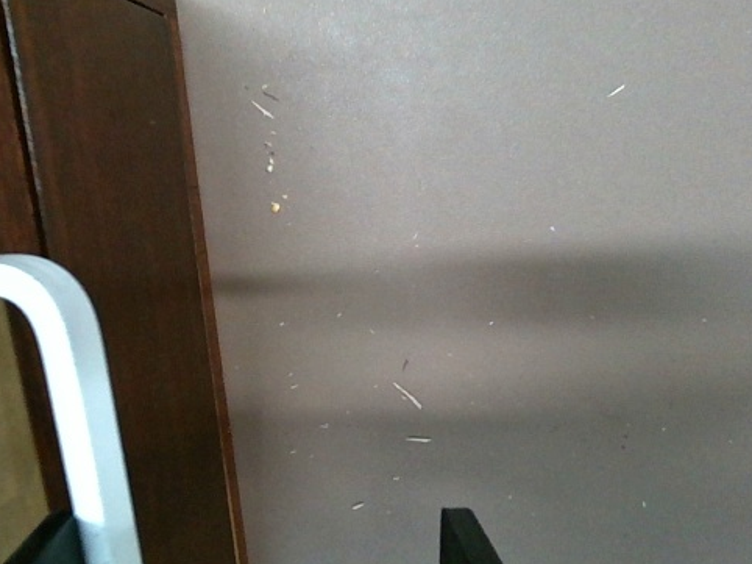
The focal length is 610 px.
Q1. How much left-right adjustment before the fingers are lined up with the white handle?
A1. Measured left/right from the fingertips, the white handle sits 4.7 cm left.

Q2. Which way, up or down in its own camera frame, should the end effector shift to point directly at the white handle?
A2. For pointing at the white handle, the required shift in the wrist image is up.

